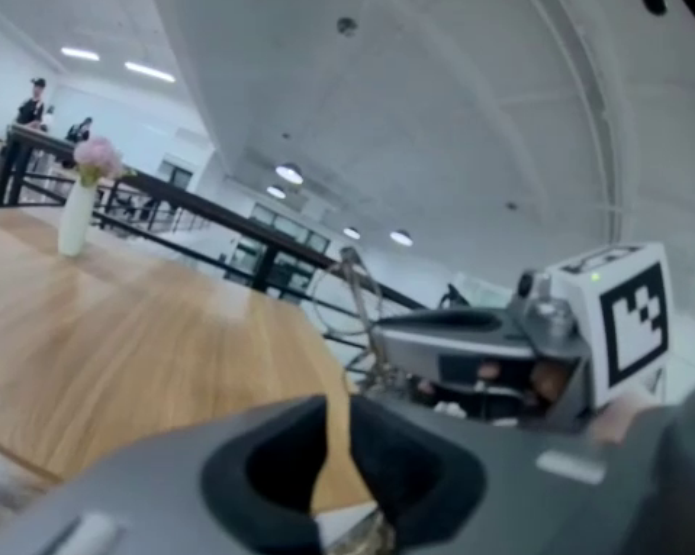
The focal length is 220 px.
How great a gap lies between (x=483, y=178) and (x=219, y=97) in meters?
4.188

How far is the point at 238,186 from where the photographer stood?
18.794 feet

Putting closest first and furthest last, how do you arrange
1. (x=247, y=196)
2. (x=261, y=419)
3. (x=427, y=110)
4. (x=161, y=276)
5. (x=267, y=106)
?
(x=261, y=419) → (x=161, y=276) → (x=427, y=110) → (x=267, y=106) → (x=247, y=196)

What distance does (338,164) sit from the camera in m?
4.496

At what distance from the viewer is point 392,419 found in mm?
73

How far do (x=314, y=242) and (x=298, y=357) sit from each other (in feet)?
21.209

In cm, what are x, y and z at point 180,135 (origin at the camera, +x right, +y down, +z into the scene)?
(-334.6, -294.5, 333.1)

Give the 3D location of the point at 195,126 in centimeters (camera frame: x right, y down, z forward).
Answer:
(-298.1, -304.6, 331.0)

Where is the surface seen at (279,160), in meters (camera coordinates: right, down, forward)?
(-1.670, -2.945, 4.950)

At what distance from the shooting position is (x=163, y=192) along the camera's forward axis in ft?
2.189

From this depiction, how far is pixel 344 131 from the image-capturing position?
136.86 inches

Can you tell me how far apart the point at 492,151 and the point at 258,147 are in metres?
4.800

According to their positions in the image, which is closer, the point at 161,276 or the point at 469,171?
the point at 161,276

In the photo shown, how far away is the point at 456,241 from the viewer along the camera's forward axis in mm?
5594

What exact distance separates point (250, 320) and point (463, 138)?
142.87 inches

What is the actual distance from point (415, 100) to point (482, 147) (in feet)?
3.853

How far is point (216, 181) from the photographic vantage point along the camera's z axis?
476.0 centimetres

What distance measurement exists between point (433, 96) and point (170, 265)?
329.4 cm

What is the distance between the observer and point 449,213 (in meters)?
4.688

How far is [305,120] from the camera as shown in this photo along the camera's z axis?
3427 millimetres

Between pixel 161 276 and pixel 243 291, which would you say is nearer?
pixel 161 276

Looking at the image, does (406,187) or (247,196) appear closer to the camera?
(406,187)

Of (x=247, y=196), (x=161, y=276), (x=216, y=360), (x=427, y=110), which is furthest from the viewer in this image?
(x=247, y=196)
